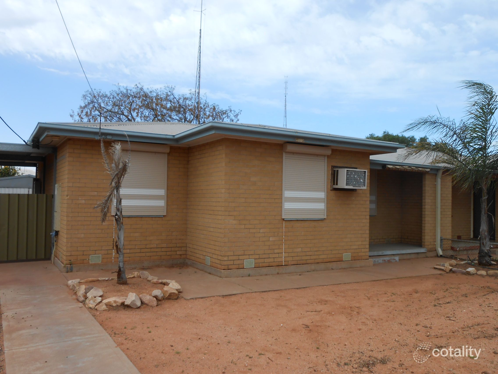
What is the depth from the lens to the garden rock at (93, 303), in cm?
589.9
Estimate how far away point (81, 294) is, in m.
6.266
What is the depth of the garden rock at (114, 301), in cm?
605.1
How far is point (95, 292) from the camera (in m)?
6.489
